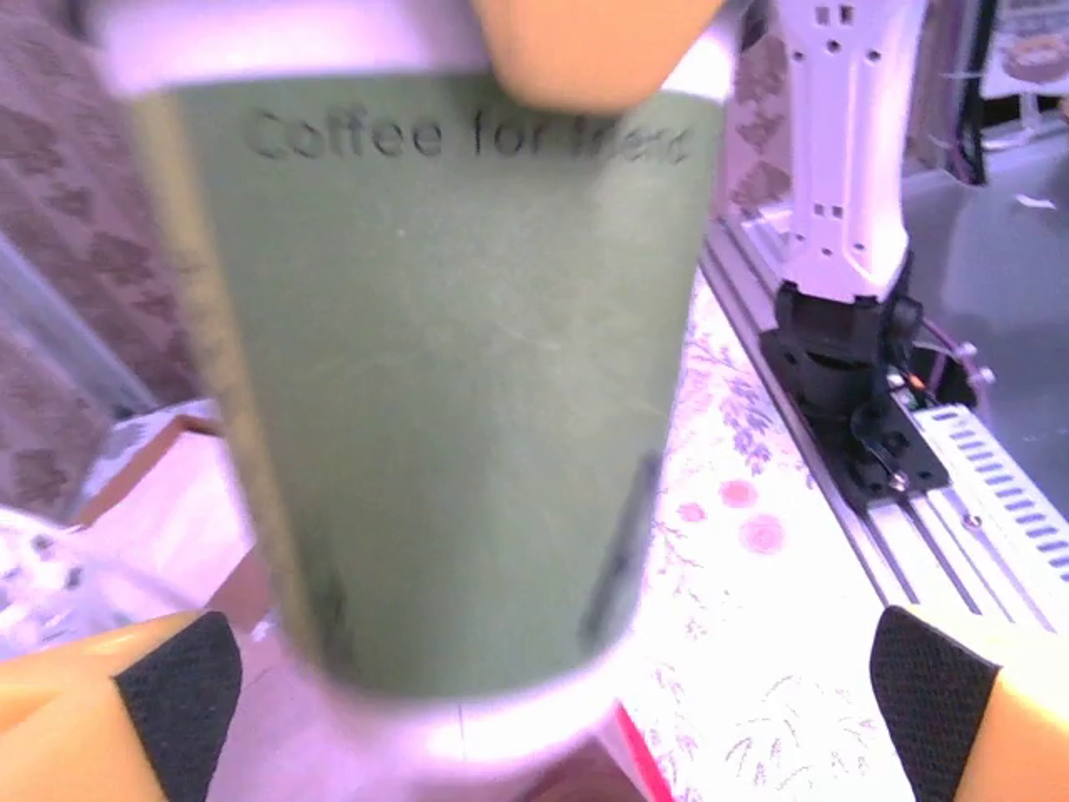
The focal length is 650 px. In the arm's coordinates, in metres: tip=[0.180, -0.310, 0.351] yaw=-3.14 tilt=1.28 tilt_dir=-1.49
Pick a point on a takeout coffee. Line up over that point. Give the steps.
Takeout coffee: pixel (443, 385)
Where the gripper would land: (552, 640)
Gap right in the picture ≈ -0.001 m
Gap up in the picture ≈ 0.010 m
Picture right, in the arm's axes = (cos(yaw), sin(yaw)) = (cos(-3.14), sin(-3.14)) = (-1.000, -0.002)
Picture up, in the arm's axes = (-sin(yaw), cos(yaw)) = (0.002, -1.000)
Move = gap right × picture right + gap up × picture up = -0.001 × (-1.000, -0.002) + 0.010 × (0.002, -1.000) = (0.001, -0.010) m
Target = tip + move = (0.180, -0.310) + (0.001, -0.010) = (0.181, -0.320) m
Distance to move = √(0.001² + (-0.010)²) = 0.010 m
Lined up already (within 0.02 m)? 0.010 < 0.02, so yes
